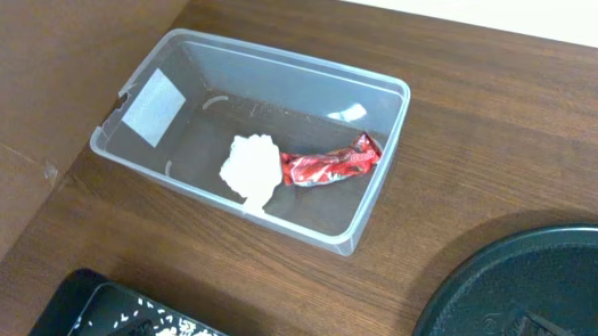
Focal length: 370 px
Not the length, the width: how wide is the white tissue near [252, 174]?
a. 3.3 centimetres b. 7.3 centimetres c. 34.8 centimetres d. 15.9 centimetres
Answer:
b
